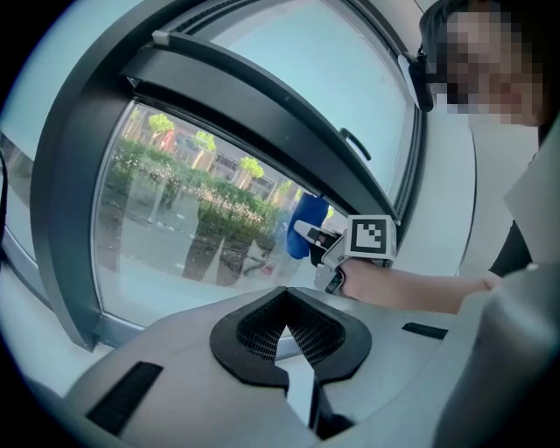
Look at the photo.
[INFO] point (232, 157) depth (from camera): 25.4 cm
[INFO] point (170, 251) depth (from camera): 24.8 cm
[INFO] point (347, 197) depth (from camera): 28.7 cm
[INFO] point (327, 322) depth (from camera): 6.2 cm
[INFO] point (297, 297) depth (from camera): 8.7 cm
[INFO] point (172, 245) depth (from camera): 24.9 cm
